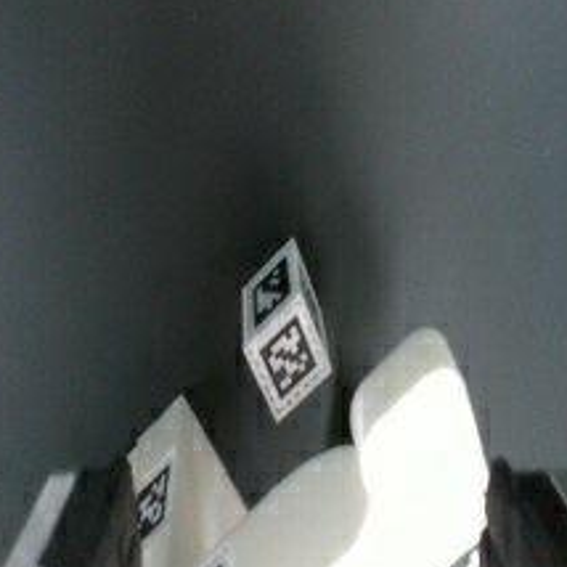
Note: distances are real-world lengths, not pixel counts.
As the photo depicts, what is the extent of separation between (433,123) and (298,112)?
6.5cm

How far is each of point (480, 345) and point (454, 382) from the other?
132 millimetres

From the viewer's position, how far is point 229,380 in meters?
0.230

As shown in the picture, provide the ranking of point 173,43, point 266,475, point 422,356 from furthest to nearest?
point 266,475, point 173,43, point 422,356

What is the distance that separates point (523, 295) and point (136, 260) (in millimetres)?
209

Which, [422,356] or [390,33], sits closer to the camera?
[422,356]

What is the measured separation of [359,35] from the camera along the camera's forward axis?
0.604 feet

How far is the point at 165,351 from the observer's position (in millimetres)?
220

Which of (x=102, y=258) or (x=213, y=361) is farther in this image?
(x=213, y=361)

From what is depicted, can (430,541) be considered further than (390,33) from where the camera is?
No

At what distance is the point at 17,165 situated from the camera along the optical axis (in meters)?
0.184

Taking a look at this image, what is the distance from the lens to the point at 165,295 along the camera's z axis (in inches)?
8.29

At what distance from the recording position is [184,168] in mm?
192

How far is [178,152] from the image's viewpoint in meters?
0.190

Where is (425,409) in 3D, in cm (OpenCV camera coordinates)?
(4.3, 2.2, 12.8)

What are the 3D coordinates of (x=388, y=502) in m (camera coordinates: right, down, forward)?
(0.034, 0.039, 0.135)

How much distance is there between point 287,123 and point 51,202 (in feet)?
0.358

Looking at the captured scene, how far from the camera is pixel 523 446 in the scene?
0.892 ft

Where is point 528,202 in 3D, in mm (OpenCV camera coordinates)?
(128, -24, 219)

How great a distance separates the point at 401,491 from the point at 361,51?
0.357 ft

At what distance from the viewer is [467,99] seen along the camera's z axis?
199 millimetres

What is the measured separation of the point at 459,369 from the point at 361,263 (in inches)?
3.04

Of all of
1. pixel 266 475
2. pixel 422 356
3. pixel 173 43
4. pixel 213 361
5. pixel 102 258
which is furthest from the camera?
pixel 266 475
